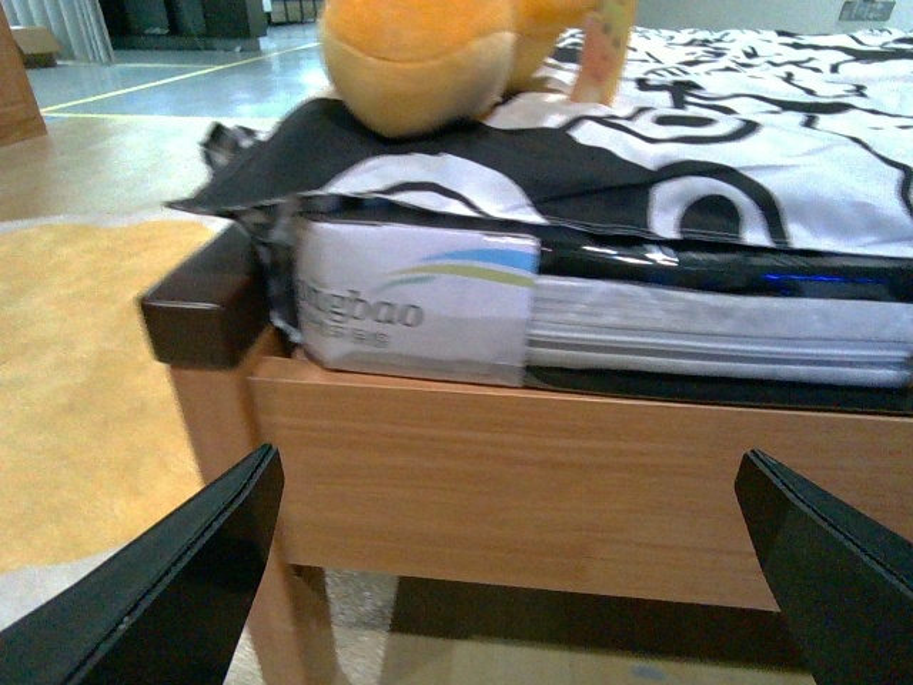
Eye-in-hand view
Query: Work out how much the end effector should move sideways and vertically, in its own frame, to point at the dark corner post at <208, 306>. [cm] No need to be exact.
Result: 12 centimetres left and 4 centimetres down
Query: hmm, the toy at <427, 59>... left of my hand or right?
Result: Left
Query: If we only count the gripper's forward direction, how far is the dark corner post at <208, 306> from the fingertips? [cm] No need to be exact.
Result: 15 centimetres
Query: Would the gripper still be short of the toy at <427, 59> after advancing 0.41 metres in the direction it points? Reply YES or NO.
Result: NO
